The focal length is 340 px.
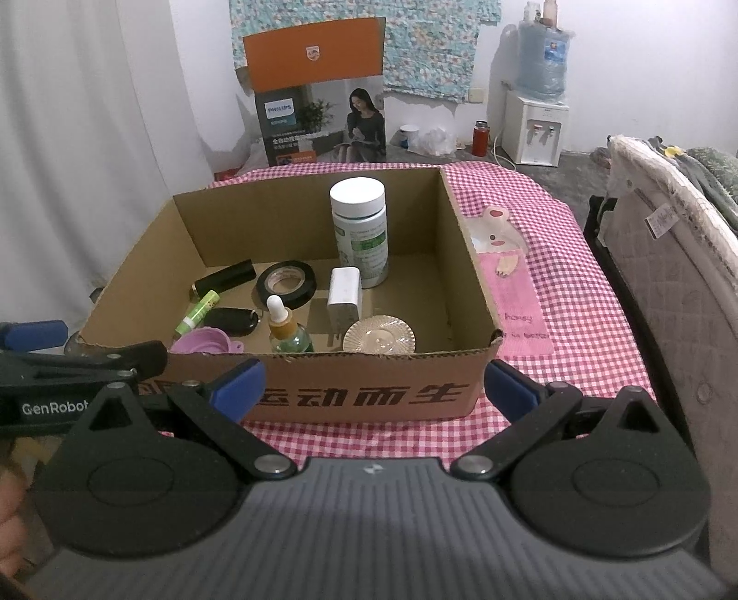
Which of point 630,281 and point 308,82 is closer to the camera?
point 630,281

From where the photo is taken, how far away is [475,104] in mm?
1680

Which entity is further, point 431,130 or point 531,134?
point 431,130

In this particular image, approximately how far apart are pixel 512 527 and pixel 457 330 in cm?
26.9

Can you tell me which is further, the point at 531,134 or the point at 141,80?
the point at 531,134

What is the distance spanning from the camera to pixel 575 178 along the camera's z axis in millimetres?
1560

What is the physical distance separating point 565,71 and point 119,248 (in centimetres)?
220.4

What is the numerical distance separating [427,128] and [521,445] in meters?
1.97

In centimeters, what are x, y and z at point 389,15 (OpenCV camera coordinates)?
(7.9, -135.5, 136.1)

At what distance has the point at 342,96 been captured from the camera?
1.07 metres

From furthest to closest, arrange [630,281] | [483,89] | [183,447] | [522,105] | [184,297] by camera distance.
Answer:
[483,89] > [522,105] > [630,281] > [184,297] > [183,447]

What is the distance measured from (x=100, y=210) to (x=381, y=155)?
1.12 metres

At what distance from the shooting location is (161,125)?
1207 mm

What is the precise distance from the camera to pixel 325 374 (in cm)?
20.5

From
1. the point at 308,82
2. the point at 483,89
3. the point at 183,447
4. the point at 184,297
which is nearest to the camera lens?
the point at 183,447

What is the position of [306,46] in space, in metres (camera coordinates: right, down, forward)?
(-0.221, -0.774, 0.924)

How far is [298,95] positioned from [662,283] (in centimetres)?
118.4

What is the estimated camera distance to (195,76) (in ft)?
3.79

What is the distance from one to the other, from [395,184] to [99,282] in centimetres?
136.8

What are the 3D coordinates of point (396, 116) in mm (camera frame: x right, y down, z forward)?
(127, -921, 1759)

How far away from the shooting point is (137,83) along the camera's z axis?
1.04 meters

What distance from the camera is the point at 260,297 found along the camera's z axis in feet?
1.20

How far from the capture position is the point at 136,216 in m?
1.19
